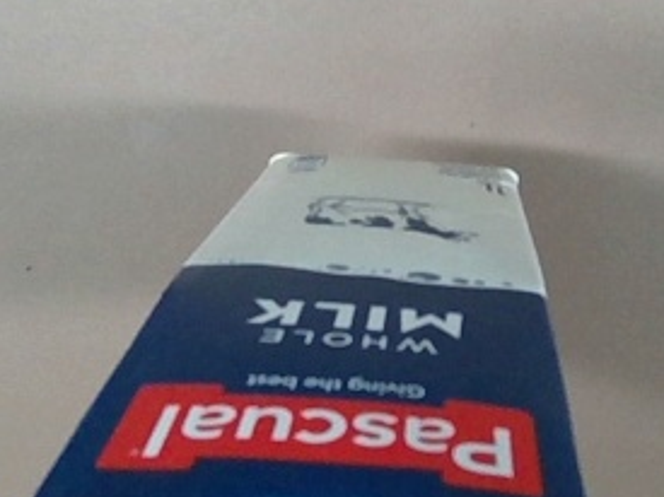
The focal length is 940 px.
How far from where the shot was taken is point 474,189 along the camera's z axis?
0.232 m

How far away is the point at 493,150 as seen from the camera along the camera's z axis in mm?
390

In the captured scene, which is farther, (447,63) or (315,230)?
(447,63)

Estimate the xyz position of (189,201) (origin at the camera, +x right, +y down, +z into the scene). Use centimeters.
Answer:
(-6.1, -2.0, 41.1)

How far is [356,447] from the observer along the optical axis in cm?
12.1

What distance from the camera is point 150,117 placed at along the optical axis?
402 mm

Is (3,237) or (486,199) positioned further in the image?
(3,237)

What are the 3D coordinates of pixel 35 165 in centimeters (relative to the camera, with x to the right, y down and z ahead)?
(-12.8, -3.6, 41.4)

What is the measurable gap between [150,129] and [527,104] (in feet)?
0.521

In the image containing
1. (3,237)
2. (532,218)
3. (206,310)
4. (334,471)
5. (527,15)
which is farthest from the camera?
(3,237)

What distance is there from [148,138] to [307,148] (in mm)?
68

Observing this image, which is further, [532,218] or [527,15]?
[532,218]

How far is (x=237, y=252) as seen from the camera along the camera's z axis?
0.592 ft

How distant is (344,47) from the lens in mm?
384

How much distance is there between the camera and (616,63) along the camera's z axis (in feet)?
1.228

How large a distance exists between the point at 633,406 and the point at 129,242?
238 mm

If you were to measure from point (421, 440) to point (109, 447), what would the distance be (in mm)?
40

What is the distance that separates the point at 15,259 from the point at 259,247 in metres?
0.275

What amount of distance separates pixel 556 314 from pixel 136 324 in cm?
18.9

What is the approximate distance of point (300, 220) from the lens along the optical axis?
0.651ft

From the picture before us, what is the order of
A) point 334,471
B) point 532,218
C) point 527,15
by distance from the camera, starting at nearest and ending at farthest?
point 334,471 < point 527,15 < point 532,218

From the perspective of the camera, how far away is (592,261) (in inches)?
15.73

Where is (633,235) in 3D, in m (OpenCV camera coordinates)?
(0.130, -0.006, 0.394)
